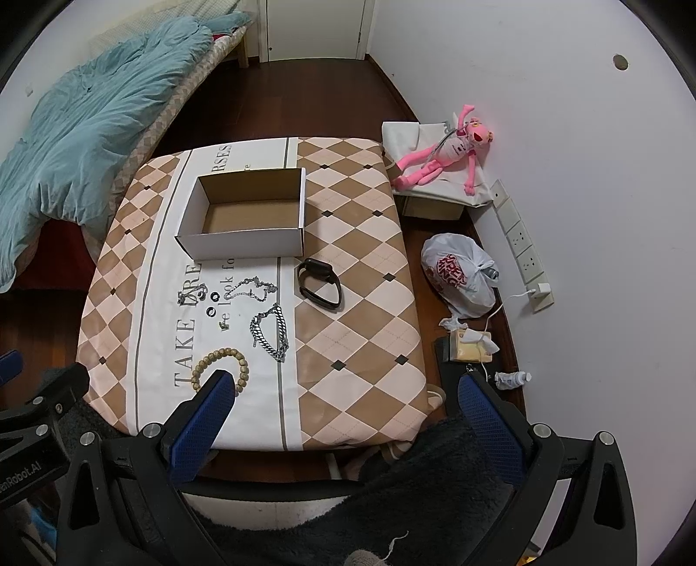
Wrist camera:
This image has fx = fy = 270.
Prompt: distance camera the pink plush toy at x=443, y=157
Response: about 82.1 cm

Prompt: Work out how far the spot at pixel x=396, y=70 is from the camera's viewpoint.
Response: about 128.5 cm

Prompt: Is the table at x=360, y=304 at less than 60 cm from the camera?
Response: yep

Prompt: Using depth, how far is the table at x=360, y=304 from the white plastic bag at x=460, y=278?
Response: about 46.8 cm

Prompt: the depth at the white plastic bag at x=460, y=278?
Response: about 71.7 cm

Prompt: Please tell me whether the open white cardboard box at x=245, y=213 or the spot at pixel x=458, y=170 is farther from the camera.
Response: the spot at pixel x=458, y=170

